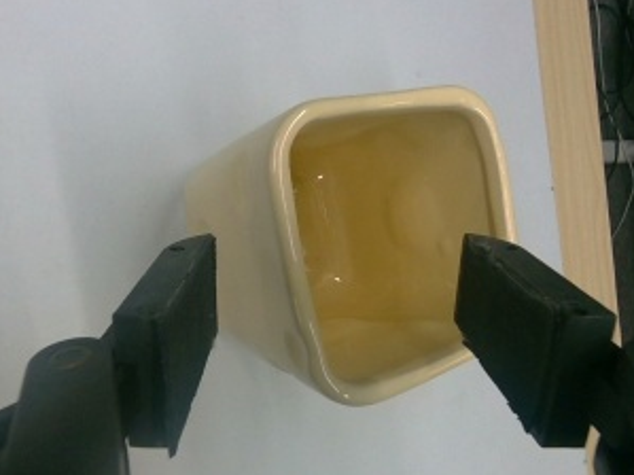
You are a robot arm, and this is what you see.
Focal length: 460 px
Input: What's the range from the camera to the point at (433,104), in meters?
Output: 0.138
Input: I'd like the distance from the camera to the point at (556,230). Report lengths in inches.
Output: 13.2
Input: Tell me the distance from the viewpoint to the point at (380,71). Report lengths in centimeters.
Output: 26.6
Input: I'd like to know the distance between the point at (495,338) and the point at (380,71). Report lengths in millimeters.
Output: 211
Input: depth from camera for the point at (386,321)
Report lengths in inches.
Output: 7.4
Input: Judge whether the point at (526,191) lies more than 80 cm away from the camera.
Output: No.
